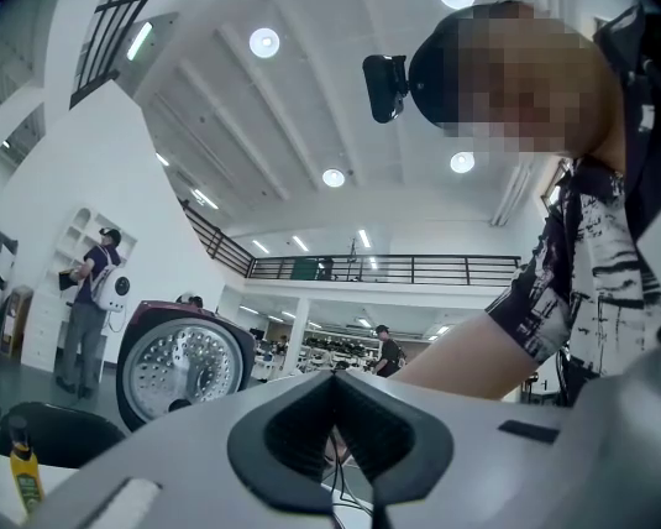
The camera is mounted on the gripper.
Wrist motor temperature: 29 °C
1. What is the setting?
A large indoor workspace
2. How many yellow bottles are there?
One
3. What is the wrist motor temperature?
The wrist motor temperature is 29 °C.
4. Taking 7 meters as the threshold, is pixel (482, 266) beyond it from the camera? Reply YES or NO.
NO
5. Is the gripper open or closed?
The gripper looks closed, with its tips together.
